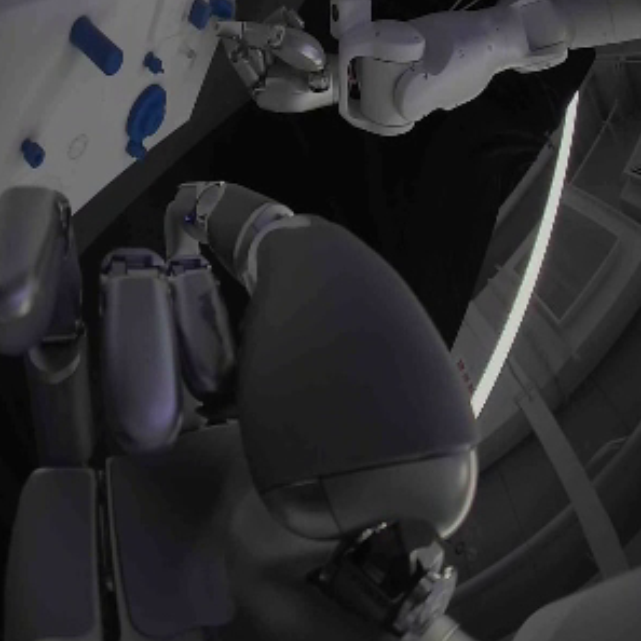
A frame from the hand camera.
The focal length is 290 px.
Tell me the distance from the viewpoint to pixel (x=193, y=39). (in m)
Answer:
Roughly 0.246 m from the viewpoint.
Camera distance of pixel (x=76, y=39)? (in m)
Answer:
Estimated at 0.091 m.
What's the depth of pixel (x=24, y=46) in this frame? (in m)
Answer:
0.065 m, roughly.
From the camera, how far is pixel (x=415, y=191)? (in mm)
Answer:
Looks like 935 mm.
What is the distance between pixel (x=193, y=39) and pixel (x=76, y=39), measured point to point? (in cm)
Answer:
About 20.5 cm.
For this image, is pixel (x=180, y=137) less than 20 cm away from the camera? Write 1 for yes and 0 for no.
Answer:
0
